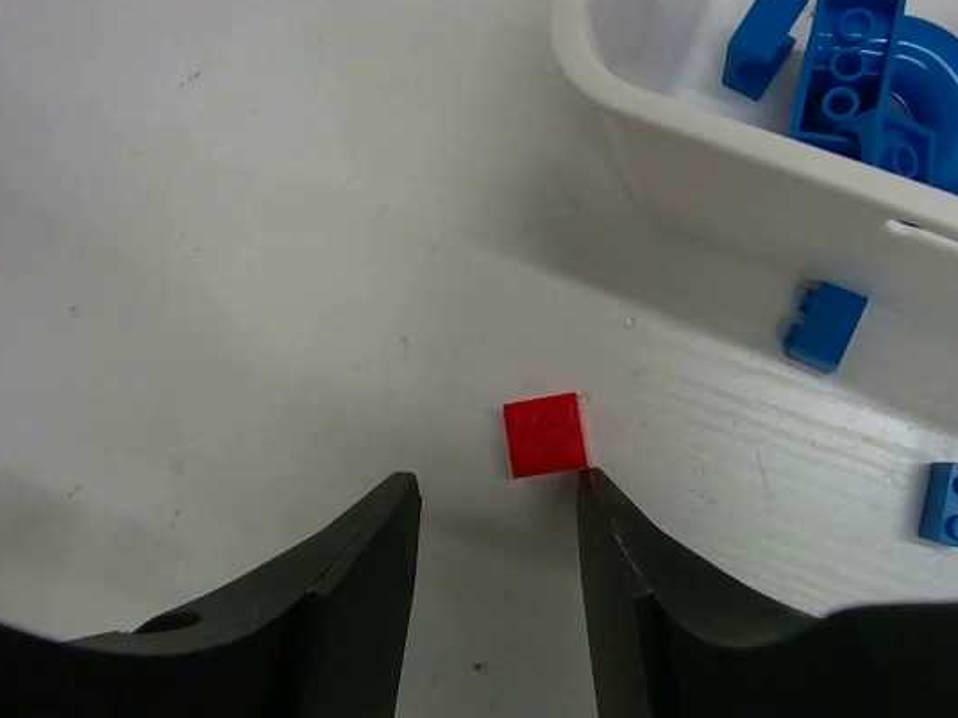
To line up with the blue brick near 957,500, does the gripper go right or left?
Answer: right
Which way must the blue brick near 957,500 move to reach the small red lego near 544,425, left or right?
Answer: left
